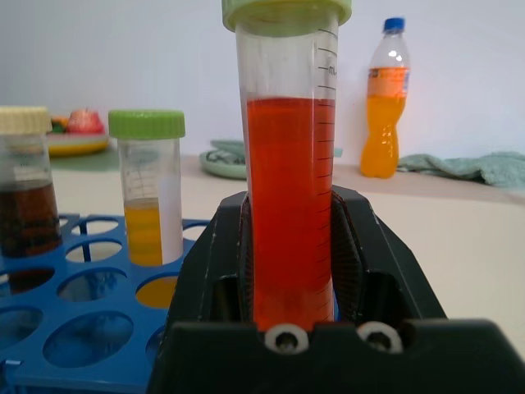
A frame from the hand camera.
What is the longest dimension of the green cap located at [139, 123]? Answer in a sentence. Physically, the green cap located at [139, 123] is about 0.034 meters in length.
Give your best guess for how wide the green cap located at [139, 123] is. Answer in a sentence. The green cap located at [139, 123] has a width of 0.013 meters.
Looking at this photo, what's the depth of the green cap located at [139, 123]? Answer in a sentence. The distance between the lens and the green cap located at [139, 123] is 0.142 meters.
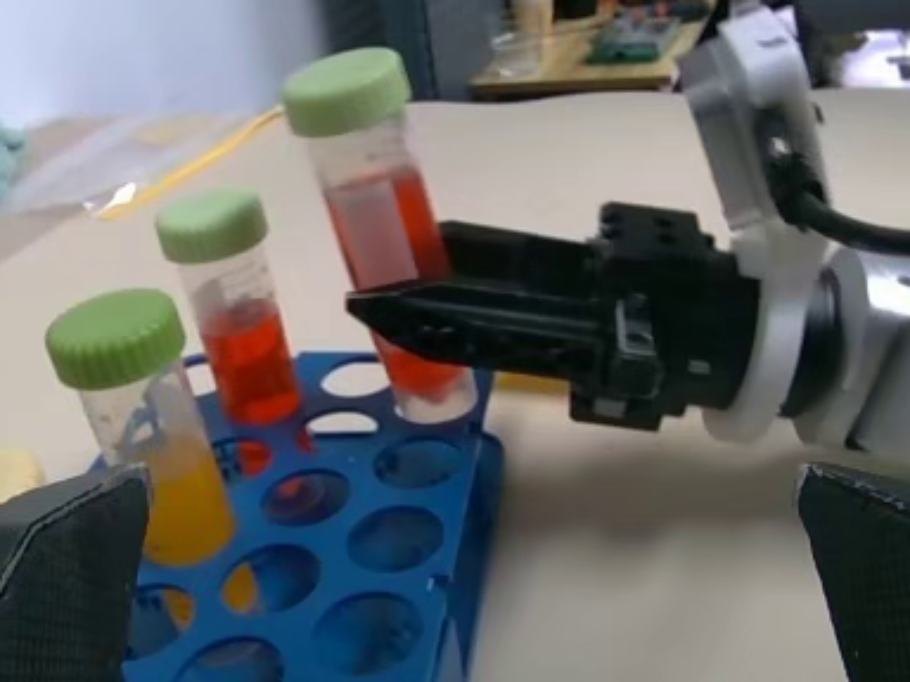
Give your best guess for how wide the green screw cap located at [214, 223] is. Answer in a sentence. The green screw cap located at [214, 223] has a width of 0.033 meters.
Looking at this photo, what's the depth of the green screw cap located at [214, 223]? Answer in a sentence. The distance between the lens and the green screw cap located at [214, 223] is 0.287 meters.
